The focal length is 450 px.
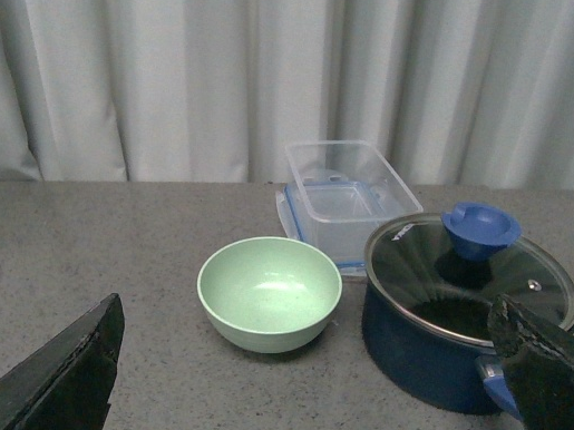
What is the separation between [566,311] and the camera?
351 millimetres

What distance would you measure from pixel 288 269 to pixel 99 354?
1.294 feet

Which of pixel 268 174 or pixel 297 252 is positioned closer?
pixel 297 252

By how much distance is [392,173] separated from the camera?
60.7cm

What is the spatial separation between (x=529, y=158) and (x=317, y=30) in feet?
1.281

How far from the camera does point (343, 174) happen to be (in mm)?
708

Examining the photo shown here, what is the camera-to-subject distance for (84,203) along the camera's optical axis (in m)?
0.640

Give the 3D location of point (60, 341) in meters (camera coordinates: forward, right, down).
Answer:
(0.081, -0.042, 0.024)

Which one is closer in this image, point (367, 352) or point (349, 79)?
point (367, 352)

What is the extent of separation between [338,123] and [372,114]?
0.055m

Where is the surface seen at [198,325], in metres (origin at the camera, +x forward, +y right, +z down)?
(0.443, -0.089, 0.111)

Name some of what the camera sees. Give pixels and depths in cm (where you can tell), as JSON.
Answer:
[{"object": "green bowl", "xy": [270, 293], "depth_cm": 47.3}, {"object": "lidded dark-blue pot", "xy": [467, 316]}]

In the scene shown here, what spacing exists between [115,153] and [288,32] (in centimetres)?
31.7

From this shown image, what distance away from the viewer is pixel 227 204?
2.140ft

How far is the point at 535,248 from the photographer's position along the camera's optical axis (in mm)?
413

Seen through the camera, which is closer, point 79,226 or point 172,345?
point 172,345

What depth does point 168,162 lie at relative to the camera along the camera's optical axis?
2.242 feet

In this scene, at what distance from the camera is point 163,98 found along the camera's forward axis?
625 millimetres
